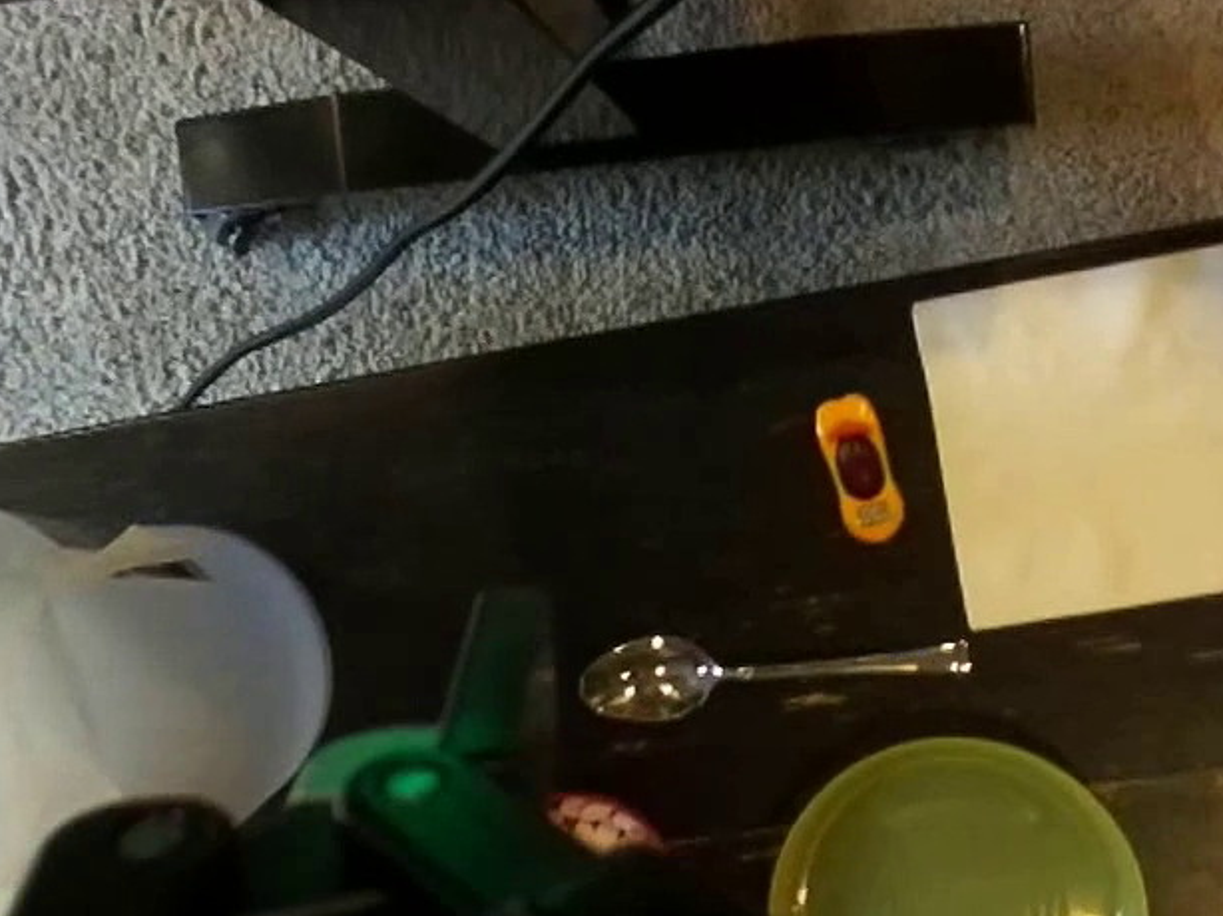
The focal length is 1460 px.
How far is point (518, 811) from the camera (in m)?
0.11
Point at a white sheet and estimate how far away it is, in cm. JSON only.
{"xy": [1116, 433], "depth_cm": 71.6}
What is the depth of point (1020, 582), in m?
0.73
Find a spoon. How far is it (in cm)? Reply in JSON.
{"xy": [654, 676], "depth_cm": 75.5}
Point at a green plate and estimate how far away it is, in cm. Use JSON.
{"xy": [963, 845], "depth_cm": 73.8}
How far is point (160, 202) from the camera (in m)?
1.22
